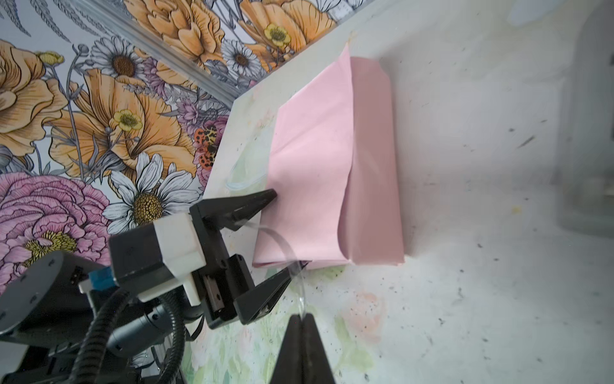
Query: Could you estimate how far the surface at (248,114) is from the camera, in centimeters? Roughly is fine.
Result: Roughly 62cm.
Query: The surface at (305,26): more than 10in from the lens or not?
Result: Yes.
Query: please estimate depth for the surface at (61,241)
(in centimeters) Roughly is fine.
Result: Roughly 56cm.
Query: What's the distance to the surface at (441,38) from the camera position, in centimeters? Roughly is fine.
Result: Roughly 24cm.
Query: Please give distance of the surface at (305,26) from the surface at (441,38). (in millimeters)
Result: Roughly 333mm.
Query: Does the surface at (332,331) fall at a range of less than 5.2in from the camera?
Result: No.
